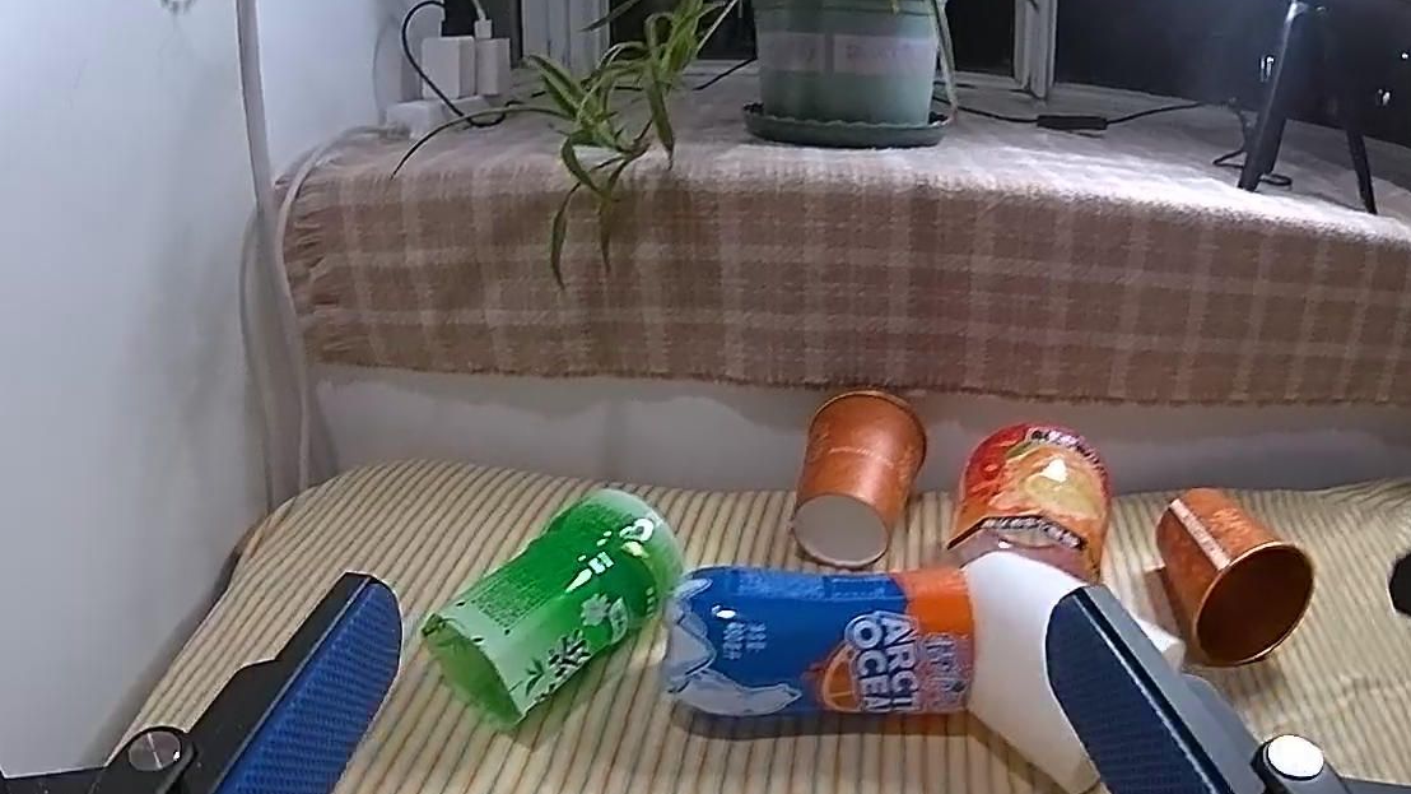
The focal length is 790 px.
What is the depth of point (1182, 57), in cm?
101.6
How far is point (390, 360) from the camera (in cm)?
49.4
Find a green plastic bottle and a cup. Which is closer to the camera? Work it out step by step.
Green plastic bottle: pixel (602, 569), depth ≈ 32.9 cm
Cup: pixel (865, 441), depth ≈ 41.5 cm
Comparison: 32.9 < 41.5
Closer to the camera: green plastic bottle
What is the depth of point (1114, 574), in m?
0.387
